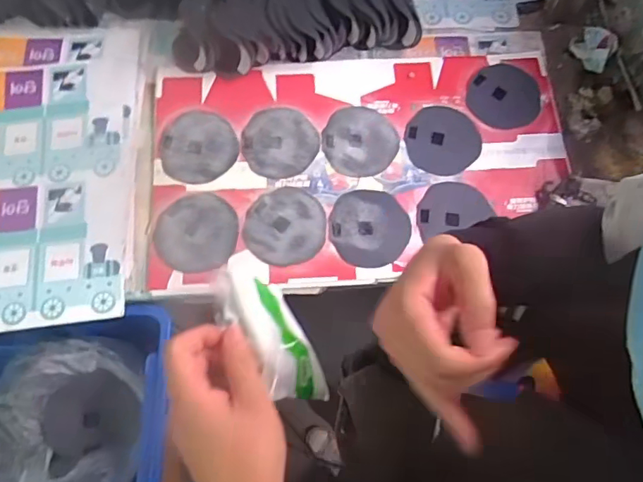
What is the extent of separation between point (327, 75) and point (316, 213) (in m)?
0.317

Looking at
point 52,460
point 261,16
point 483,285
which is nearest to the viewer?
point 483,285

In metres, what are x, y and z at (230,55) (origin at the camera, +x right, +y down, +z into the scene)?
(-0.185, -0.376, 1.037)

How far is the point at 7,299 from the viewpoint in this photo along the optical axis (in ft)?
2.916

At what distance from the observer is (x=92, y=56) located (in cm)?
107.7

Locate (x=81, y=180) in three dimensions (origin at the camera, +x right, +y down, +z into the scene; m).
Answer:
(-0.455, -0.116, 0.973)

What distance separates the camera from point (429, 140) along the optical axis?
1036mm

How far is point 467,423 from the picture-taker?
35.5cm

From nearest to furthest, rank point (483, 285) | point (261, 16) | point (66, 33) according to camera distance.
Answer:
point (483, 285), point (261, 16), point (66, 33)

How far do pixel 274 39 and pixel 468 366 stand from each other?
875 mm

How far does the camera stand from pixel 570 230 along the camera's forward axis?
1.539ft

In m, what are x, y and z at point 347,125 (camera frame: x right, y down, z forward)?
(0.053, -0.234, 1.035)

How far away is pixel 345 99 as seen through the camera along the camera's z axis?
1.053m

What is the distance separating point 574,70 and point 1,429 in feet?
4.316

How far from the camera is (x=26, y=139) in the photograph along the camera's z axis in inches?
39.67

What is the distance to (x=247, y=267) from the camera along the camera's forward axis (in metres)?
0.912

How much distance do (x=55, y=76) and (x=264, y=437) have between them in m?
0.987

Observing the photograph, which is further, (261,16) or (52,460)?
(261,16)

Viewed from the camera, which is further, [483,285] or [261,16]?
[261,16]

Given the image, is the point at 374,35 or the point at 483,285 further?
the point at 374,35

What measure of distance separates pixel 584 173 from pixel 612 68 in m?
0.279

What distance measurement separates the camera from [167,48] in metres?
1.075

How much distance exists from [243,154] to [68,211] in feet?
1.114
